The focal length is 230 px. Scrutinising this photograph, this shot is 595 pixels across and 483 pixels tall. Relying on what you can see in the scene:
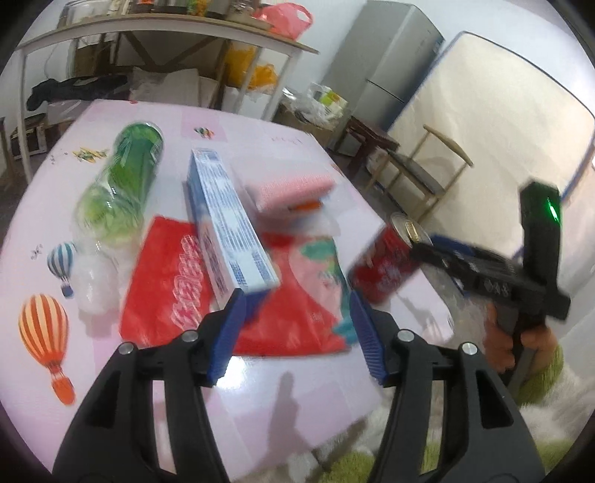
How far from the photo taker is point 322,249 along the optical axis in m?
0.254

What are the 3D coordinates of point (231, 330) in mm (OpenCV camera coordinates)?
(-28, 38, 88)

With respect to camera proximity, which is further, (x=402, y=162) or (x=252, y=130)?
(x=402, y=162)

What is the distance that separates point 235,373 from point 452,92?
6.897 feet

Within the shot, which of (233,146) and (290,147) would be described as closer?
(233,146)

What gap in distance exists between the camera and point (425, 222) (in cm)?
154.8

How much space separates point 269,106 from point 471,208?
1.423 meters

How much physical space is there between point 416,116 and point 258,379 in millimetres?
2055

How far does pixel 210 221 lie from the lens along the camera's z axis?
17.7 cm

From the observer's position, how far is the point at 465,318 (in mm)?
1130

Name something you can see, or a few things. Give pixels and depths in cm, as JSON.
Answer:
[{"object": "red snack bag", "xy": [207, 290], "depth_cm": 17.8}, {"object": "green plastic bottle", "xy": [122, 182], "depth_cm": 14.3}]

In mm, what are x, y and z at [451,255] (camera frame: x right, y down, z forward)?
(125, 13, 157)

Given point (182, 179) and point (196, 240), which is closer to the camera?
point (196, 240)

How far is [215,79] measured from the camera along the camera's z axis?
1.104 meters

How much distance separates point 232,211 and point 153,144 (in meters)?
0.140

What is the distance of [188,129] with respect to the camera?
37.5 centimetres

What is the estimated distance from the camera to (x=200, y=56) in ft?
3.605

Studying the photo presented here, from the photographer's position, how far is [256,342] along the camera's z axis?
16.7 centimetres
